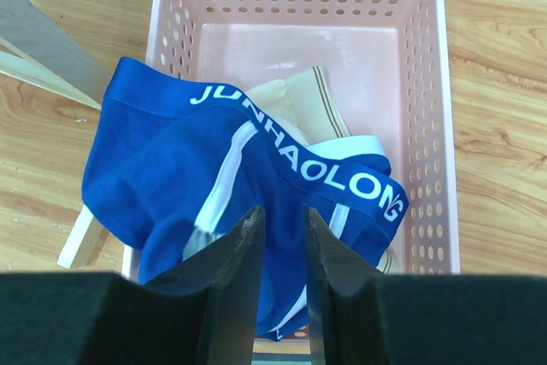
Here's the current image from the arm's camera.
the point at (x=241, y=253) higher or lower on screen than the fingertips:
lower
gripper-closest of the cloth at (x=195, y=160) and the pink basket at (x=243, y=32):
cloth
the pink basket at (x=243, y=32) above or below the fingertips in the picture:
above
